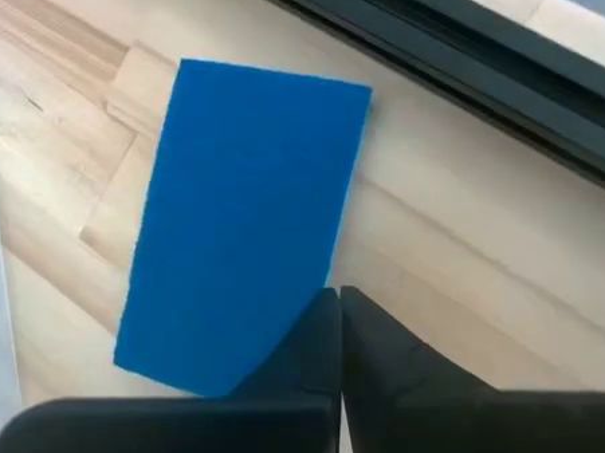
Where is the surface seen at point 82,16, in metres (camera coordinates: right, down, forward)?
(-0.084, -0.080, 0.165)

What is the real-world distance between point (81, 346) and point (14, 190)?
0.068m

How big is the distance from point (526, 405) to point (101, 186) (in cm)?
16.0

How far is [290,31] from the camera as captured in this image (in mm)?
146

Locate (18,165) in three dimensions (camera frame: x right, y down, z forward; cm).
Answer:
(-11.3, -2.4, 17.1)

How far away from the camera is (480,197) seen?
13.3 centimetres

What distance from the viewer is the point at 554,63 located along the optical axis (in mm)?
114

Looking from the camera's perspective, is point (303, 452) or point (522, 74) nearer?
point (303, 452)

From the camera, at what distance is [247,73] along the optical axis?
13.6cm

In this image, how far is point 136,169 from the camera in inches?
6.26

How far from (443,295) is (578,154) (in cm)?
5.4

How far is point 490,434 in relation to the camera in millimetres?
38

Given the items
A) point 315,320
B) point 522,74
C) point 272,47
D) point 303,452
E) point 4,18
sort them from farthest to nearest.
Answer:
point 4,18 → point 272,47 → point 522,74 → point 315,320 → point 303,452

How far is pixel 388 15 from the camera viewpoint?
12.6cm

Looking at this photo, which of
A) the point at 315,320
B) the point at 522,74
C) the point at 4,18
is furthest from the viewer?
the point at 4,18

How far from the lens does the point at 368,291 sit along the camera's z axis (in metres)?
0.140

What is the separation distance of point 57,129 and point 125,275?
6.4cm

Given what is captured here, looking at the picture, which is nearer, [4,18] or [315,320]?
[315,320]

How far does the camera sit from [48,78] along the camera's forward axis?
16.8 cm

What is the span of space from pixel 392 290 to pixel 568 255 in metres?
0.052

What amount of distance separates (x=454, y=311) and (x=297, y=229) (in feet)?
0.178

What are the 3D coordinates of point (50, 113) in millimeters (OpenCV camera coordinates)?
(-98, -44, 168)
